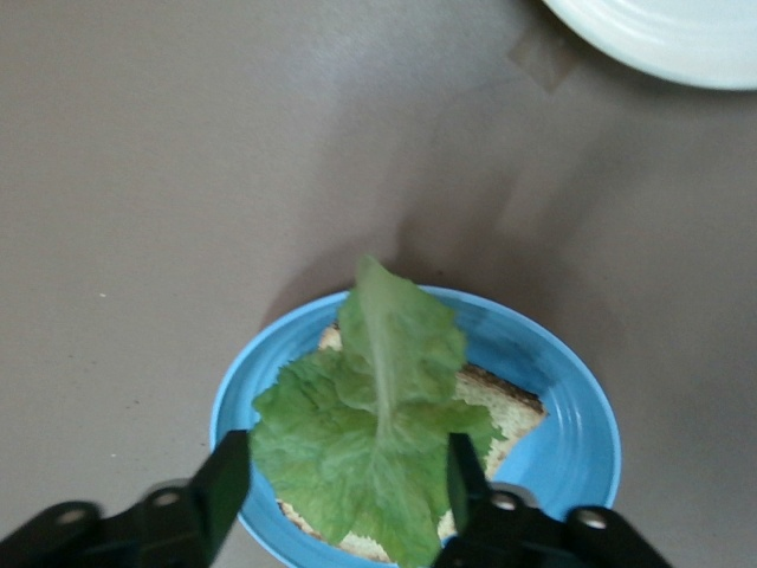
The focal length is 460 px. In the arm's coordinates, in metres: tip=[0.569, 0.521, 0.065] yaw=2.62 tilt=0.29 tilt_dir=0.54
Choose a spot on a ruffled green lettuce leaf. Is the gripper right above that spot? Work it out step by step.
Ruffled green lettuce leaf: at (379, 439)
Spot straight below the gripper: (353, 446)
Offset right in the image ≈ 0.010 m
Offset up in the image ≈ 0.005 m
Image right, in the arm's axes = (cos(yaw), sin(yaw)) = (cos(2.62), sin(2.62)) = (-0.867, 0.498)
Image up, in the arm's axes = (-sin(yaw), cos(yaw)) = (-0.498, -0.867)
Move = offset right × image right + offset up × image up = 0.010 × (-0.867, 0.498) + 0.005 × (-0.498, -0.867) = (-0.011, 0.001) m
New position = tip + move = (0.569, 0.521) + (-0.011, 0.001) = (0.558, 0.522) m
Length of the move = √((-0.011)² + 0.001²) = 0.011 m
Lined up (within 0.02 m)? 0.011 < 0.02, so yes
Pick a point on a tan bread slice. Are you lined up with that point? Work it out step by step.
Tan bread slice: at (502, 408)
Spot straight below the gripper: (353, 446)
Offset right in the image ≈ 0.062 m
Offset up in the image ≈ -0.019 m (as if seen from straight overhead; perspective puts the point's pixel above the landing spot)
Image right, in the arm's axes = (cos(yaw), sin(yaw)) = (cos(2.62), sin(2.62)) = (-0.867, 0.498)
Image up, in the arm's axes = (-sin(yaw), cos(yaw)) = (-0.498, -0.867)
Move = offset right × image right + offset up × image up = 0.062 × (-0.867, 0.498) + (-0.019) × (-0.498, -0.867) = (-0.044, 0.047) m
New position = tip + move = (0.569, 0.521) + (-0.044, 0.047) = (0.525, 0.568) m
Length of the move = √((-0.044)² + 0.047²) = 0.064 m
Lined up (within 0.02 m)? 0.064 ≥ 0.02, so no
